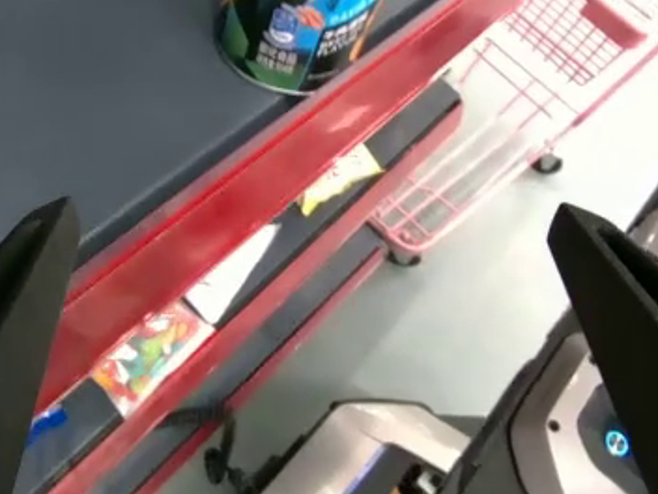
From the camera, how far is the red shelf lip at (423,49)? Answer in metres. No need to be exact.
0.33 metres
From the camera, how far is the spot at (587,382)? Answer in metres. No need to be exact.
0.42 metres
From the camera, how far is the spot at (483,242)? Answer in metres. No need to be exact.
1.56 metres
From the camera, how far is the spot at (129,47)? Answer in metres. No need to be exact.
0.26 metres
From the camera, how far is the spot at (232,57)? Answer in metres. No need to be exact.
0.27 metres
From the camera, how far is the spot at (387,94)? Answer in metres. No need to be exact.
0.33 metres
